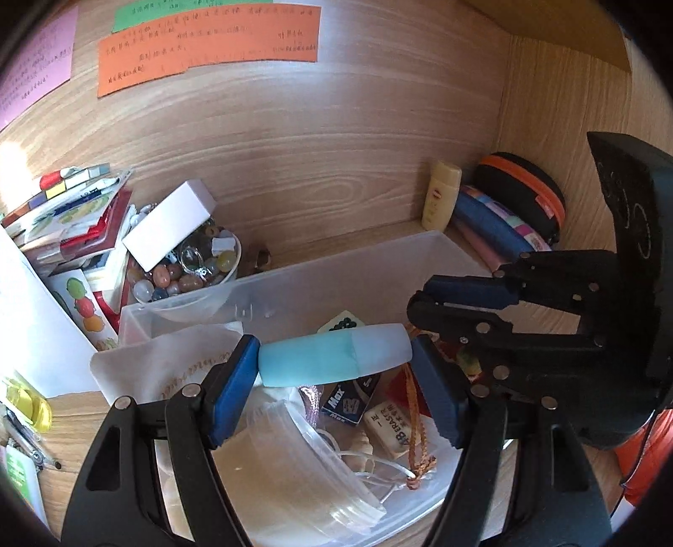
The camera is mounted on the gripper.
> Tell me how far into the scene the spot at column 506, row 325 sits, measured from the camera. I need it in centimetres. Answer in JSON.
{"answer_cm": 10.5}
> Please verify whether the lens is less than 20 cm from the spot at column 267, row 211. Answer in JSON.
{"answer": false}
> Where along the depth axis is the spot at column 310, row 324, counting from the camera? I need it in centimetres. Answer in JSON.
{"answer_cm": 21.7}
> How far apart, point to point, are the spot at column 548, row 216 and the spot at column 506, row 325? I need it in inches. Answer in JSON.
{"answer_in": 10.2}
